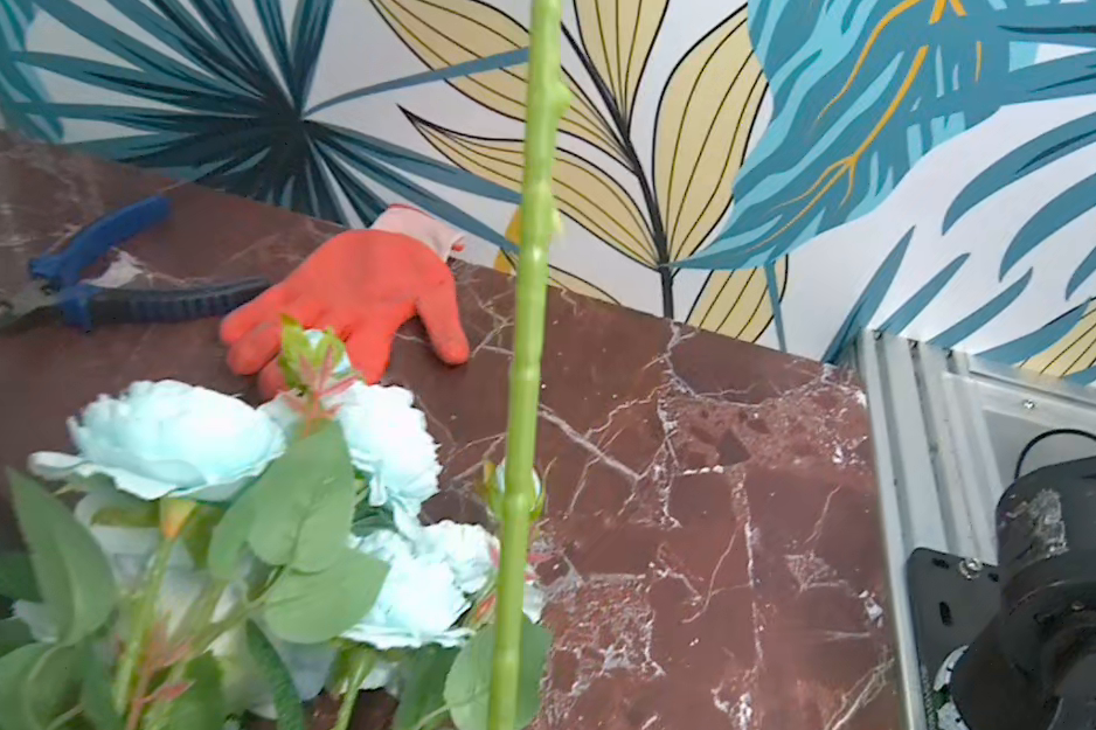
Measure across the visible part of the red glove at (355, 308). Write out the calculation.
Actual span ≈ 15.1 cm
Edges: (221, 337), (453, 287)
Apparent span = √((453 − 221)² + (337 − 287)²) = 237 px
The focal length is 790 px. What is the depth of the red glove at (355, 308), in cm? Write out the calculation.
Depth = focal length × actual span ÷ apparent span = 790 × 15.1 ÷ 237 = 50.3 cm
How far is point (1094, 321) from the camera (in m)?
0.61
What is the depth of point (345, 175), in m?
0.62
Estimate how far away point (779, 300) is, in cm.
64.2
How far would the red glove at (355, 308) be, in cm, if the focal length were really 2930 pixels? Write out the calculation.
Depth = focal length × actual span ÷ apparent span = 2930 × 15.1 ÷ 237 = 186.7 cm
